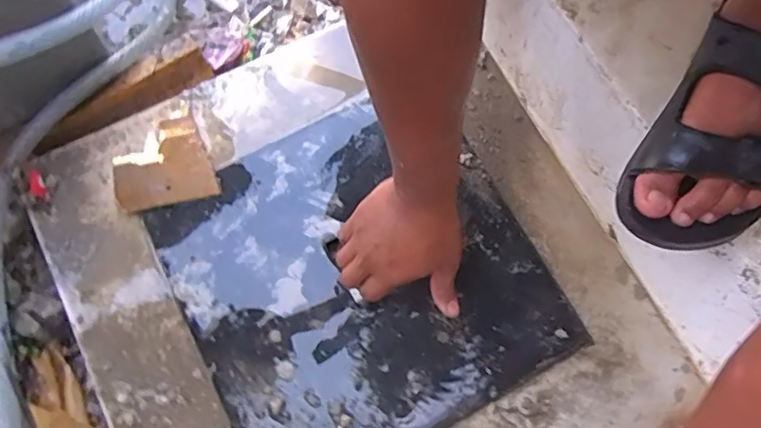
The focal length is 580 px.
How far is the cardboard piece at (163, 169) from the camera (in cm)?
60.7
